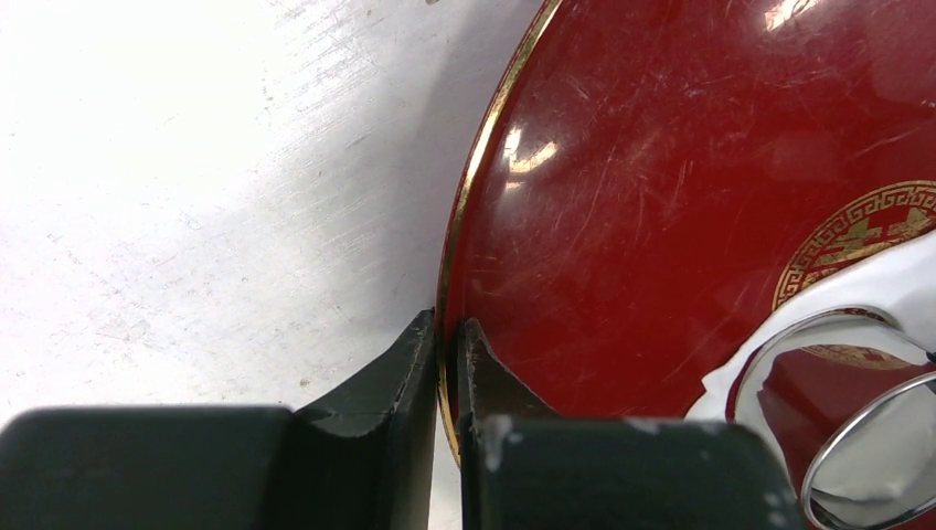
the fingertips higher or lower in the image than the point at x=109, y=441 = higher
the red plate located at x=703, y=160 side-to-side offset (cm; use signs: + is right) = 7.3
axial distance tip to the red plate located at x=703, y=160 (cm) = 3.0
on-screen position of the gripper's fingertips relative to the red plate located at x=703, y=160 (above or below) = below
